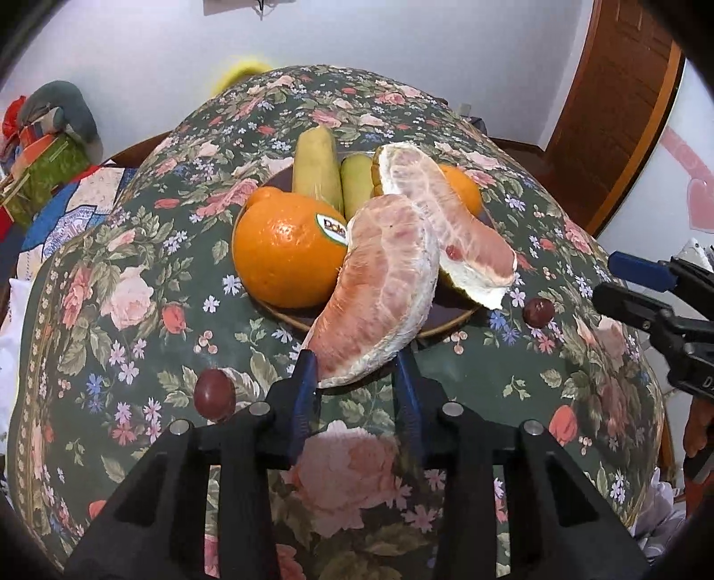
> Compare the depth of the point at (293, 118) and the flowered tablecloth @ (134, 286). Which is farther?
The point at (293, 118)
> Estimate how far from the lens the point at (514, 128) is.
1532 millimeters
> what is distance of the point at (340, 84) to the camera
413 millimeters
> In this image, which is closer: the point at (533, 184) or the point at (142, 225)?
The point at (142, 225)
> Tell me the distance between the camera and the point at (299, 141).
207 millimeters
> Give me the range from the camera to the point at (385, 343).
111 millimeters
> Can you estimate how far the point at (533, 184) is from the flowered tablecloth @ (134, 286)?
439 millimeters
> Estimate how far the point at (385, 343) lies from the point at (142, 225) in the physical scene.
221 millimeters
